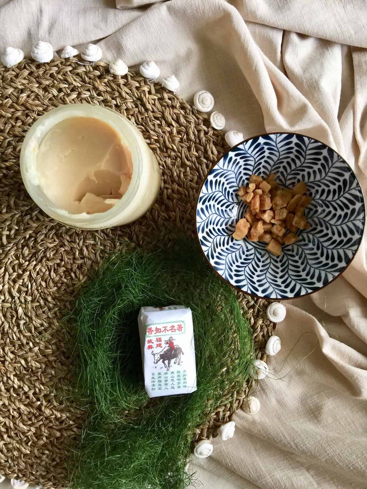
camera depth of the glass jar at column 139, row 175 - 16.8 inches
camera depth of the point at column 320, row 167 - 19.4 inches
camera depth of the white paper wrapper - 18.4 inches
camera depth of the point at column 252, row 116 - 20.6 inches
